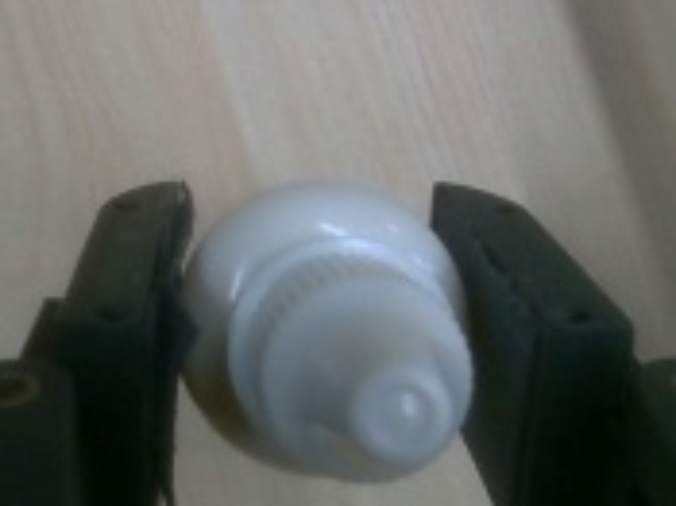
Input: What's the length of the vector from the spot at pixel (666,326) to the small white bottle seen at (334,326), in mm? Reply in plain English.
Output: About 113 millimeters.
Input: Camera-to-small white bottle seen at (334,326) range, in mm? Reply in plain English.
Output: Around 76 millimeters.
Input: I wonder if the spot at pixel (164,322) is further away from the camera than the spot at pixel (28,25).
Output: No.
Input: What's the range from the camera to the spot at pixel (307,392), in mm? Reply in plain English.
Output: Around 75 millimeters.
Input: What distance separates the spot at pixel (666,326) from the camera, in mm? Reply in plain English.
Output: It's roughly 170 millimeters from the lens.
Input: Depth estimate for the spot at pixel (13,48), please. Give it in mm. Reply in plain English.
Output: Close to 146 millimeters.
